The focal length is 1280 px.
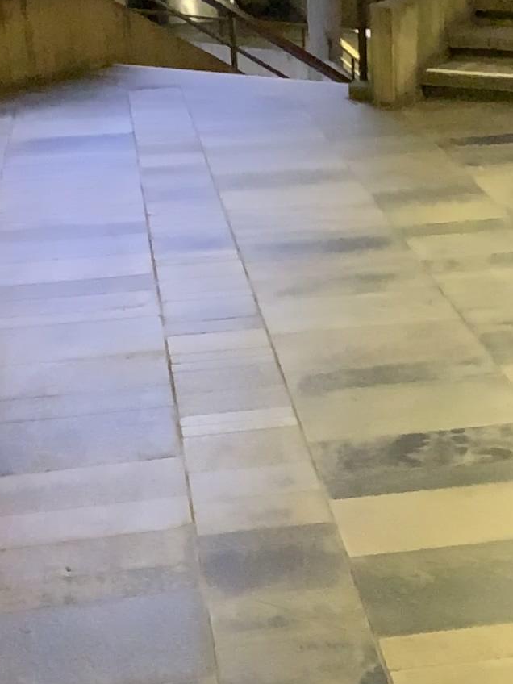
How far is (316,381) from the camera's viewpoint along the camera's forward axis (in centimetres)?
350

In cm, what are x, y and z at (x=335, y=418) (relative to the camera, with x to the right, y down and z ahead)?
(20, 19, 327)

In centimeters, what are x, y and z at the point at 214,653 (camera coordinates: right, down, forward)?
(-8, 58, 235)

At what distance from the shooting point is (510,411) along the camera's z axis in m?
3.25

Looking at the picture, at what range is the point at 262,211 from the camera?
4.97 metres

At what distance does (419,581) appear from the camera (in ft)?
8.29

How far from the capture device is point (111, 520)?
2841 millimetres

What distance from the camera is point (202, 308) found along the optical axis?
407 cm

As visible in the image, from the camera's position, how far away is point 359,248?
4.53 m

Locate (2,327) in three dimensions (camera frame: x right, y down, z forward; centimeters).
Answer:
(-78, -4, 402)

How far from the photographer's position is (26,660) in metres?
2.37

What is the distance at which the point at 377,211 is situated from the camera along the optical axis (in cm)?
489
